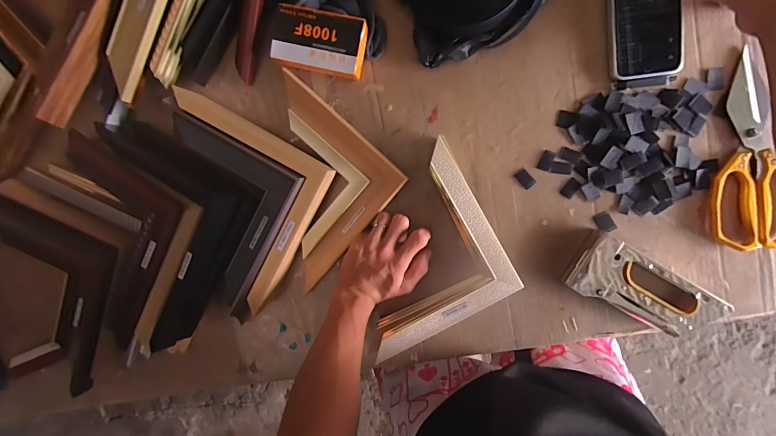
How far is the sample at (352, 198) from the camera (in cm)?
45.2
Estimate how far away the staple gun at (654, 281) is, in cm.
43.3
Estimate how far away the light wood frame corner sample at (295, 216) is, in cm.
42.9
